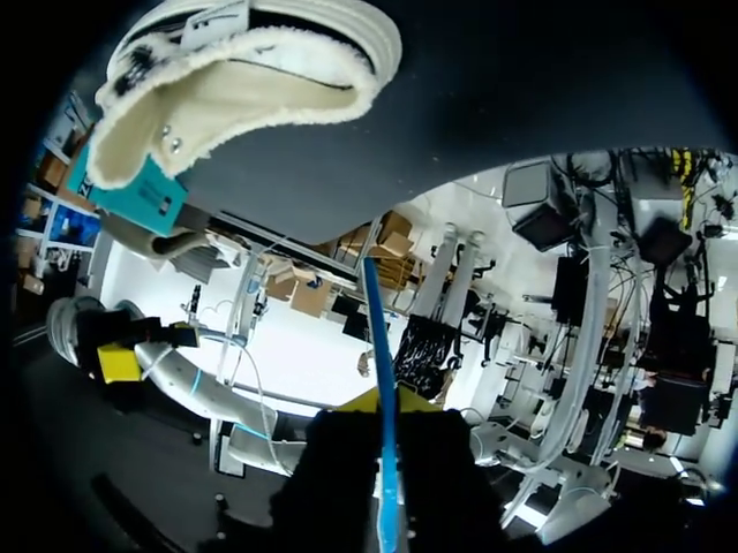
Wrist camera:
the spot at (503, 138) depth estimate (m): 0.13
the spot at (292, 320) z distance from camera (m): 3.07
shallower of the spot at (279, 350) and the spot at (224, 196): spot at (224, 196)
